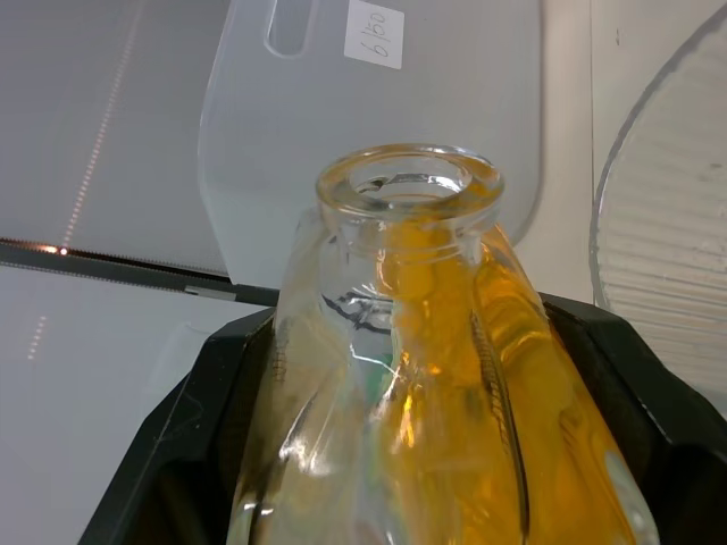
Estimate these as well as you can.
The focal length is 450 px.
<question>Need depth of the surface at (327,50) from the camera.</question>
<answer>Estimated at 30.5 cm.</answer>
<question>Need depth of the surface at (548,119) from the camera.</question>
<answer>Estimated at 32.3 cm.</answer>
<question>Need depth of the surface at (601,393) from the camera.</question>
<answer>Estimated at 6.8 cm.</answer>
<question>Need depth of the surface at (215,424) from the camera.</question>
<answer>Estimated at 6.1 cm.</answer>
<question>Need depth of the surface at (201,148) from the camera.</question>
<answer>Estimated at 28.4 cm.</answer>
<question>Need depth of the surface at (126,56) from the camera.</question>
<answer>Estimated at 76.2 cm.</answer>
